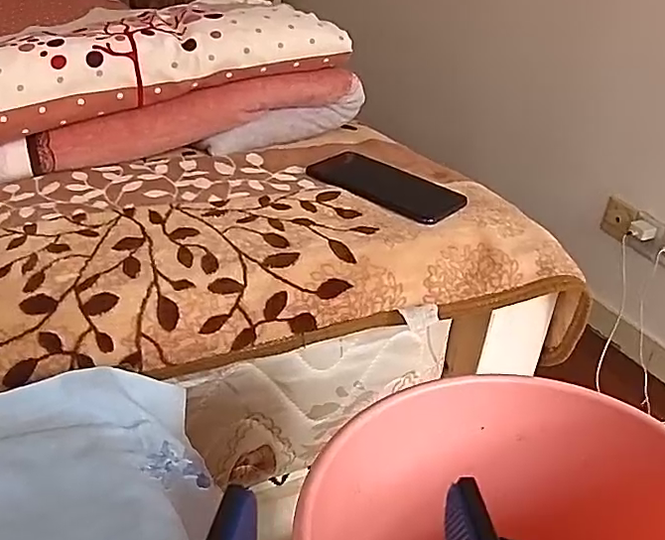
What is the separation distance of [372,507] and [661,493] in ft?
0.54

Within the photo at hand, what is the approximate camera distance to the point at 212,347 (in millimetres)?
414

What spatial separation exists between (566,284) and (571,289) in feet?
0.04

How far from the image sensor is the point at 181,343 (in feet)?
1.33

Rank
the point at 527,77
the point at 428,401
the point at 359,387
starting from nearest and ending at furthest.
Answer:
the point at 428,401 → the point at 359,387 → the point at 527,77

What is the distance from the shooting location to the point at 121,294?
0.41m

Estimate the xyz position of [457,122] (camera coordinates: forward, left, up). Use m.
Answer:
(1.756, -0.364, 0.442)

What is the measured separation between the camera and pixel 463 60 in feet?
5.54

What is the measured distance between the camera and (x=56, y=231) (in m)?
0.45

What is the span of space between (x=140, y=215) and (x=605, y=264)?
1.19m

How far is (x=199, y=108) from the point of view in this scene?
611mm

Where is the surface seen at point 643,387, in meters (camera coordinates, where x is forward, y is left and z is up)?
(1.189, -0.677, -0.242)

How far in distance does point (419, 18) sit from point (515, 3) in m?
0.41

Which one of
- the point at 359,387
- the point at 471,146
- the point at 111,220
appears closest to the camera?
the point at 111,220

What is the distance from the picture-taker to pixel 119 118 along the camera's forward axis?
0.58 m

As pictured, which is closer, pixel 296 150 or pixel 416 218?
pixel 416 218

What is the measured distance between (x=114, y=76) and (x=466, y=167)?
1.36 metres

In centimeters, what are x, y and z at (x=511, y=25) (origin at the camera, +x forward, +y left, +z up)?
(150.3, -47.0, 66.7)

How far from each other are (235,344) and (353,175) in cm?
25.1

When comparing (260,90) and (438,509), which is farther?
(260,90)

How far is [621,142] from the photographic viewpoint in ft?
4.21

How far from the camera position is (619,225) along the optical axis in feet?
4.29

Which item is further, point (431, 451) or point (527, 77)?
point (527, 77)
